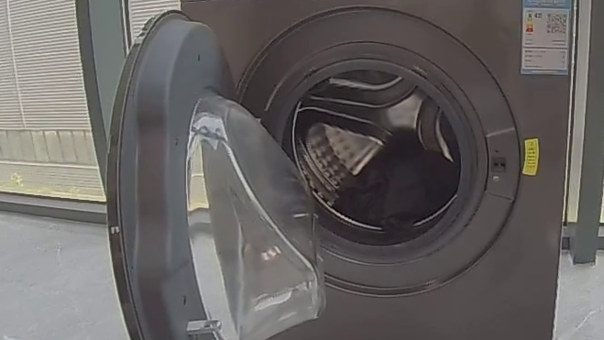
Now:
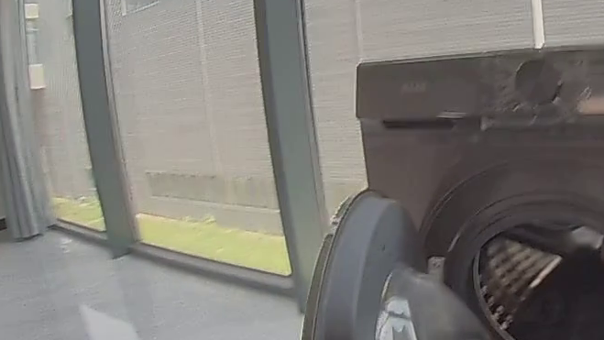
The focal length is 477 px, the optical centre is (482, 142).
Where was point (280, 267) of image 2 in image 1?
[94, 196]
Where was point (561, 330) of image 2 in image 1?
[377, 193]
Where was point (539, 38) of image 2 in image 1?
out of view
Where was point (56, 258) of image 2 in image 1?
out of view
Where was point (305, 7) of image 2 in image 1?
out of view
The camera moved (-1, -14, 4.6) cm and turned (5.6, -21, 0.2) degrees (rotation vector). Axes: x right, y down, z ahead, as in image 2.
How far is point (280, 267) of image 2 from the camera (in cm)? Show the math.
Same point in image 1: (94, 196)
Lens distortion: too large to triangulate
Depth: about 177.6 cm
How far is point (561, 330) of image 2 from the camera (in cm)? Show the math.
Same point in image 1: (377, 193)
Lens distortion: too large to triangulate
Depth: about 74.2 cm
